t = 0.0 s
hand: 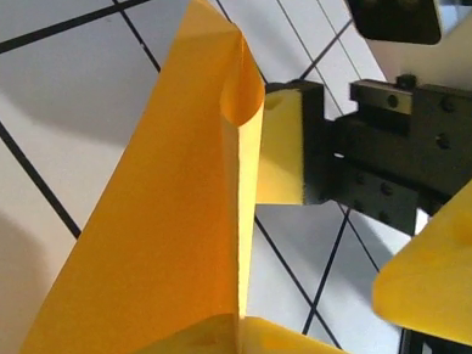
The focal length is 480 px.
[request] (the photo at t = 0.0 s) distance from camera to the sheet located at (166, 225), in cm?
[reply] 12.8 cm
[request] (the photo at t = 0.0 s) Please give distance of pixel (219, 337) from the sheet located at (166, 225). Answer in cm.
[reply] 5.3 cm
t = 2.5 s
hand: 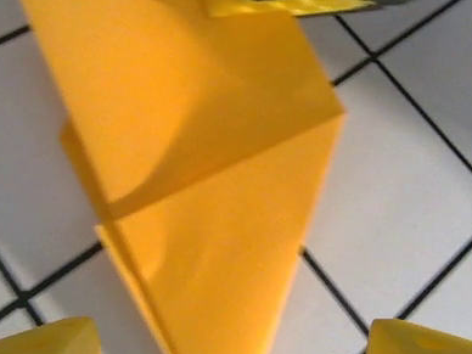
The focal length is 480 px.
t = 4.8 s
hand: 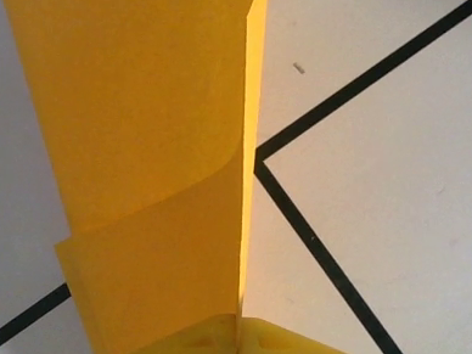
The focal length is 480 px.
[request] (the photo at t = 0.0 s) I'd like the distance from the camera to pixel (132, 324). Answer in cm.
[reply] 12.5 cm
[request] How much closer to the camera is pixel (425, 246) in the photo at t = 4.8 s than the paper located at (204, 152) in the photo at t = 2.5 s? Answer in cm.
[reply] 5.9 cm
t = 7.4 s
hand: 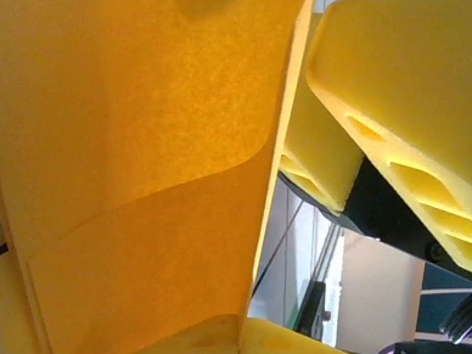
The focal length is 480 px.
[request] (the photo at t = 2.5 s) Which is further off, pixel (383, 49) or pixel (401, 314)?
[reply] pixel (383, 49)
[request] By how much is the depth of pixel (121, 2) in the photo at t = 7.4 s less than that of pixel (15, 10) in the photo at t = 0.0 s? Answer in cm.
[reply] 10.9 cm
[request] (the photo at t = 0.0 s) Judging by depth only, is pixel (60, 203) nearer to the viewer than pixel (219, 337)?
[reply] no
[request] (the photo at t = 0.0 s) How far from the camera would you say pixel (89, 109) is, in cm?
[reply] 20.2 cm
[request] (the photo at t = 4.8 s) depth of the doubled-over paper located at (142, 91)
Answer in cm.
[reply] 13.0 cm
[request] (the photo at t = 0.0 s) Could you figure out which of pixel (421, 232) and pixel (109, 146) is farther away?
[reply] pixel (109, 146)
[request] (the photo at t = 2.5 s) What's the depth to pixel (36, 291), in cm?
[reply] 17.8 cm
